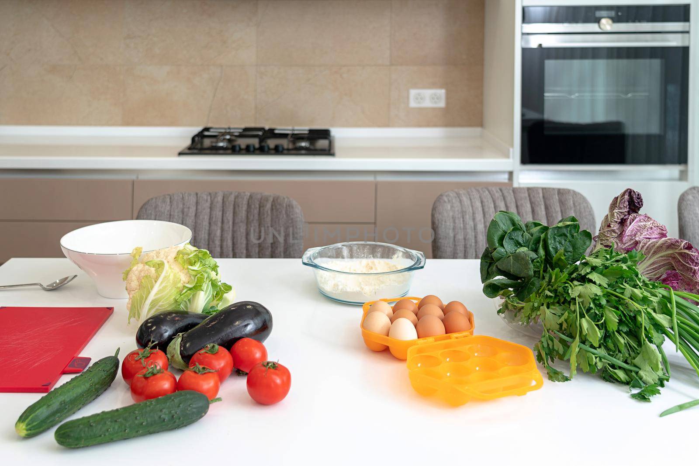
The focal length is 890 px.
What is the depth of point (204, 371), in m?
1.214
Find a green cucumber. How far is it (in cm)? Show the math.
Location: (134, 420)
Endpoints: (56, 439), (208, 402)
Size in pixels = √((208 - 56)² + (439 - 402)²) = 156 px
True size ≈ 19.9 cm
Depth = focal length · true size / size in pixels = 890 · 19.9 / 156 = 113.5 cm
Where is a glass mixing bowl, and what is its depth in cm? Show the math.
Location: (363, 270)
Endpoints: (304, 265), (424, 265)
Size in pixels = 424 - 304 = 120 px
True size ≈ 21.8 cm
Depth = focal length · true size / size in pixels = 890 · 21.8 / 120 = 161.7 cm
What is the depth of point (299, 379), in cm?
129.9
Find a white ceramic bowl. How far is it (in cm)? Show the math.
Location: (118, 248)
Endpoints: (73, 262), (188, 228)
Size in pixels = √((188 - 73)² + (262 - 228)²) = 120 px
True size ≈ 23.0 cm
Depth = focal length · true size / size in pixels = 890 · 23.0 / 120 = 170.6 cm
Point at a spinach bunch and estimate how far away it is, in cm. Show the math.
Location: (527, 252)
Endpoints: (480, 270), (588, 231)
Size in pixels = √((588 - 480)² + (270 - 231)²) = 115 px
True size ≈ 17.6 cm
Depth = focal length · true size / size in pixels = 890 · 17.6 / 115 = 136.2 cm
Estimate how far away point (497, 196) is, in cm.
219.6
